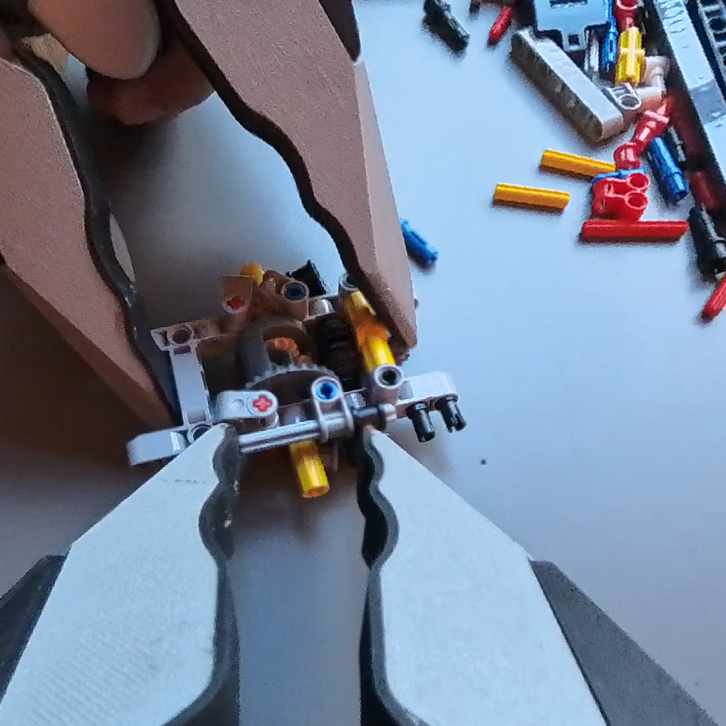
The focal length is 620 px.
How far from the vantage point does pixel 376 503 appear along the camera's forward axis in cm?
10.6

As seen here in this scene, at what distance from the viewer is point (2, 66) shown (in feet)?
0.451

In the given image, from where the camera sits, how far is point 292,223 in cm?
21.7

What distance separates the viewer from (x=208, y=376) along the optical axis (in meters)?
0.176

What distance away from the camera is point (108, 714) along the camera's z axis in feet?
0.197

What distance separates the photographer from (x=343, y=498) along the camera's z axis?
0.544 feet

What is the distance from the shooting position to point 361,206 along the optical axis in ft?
0.496

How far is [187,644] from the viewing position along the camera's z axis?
7.1cm

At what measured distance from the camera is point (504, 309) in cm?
20.2
